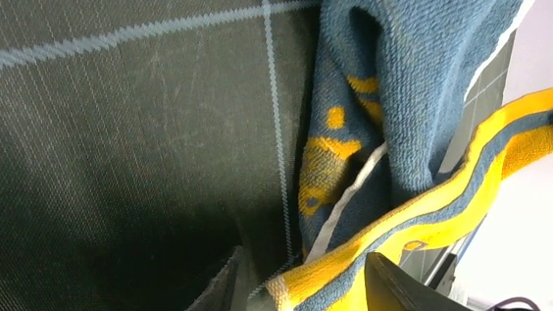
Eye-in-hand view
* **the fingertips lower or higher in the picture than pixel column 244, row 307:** higher
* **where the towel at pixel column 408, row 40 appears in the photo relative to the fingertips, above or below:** above
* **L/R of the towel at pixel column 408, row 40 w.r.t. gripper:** right
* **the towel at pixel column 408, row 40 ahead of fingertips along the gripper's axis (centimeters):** 4.1
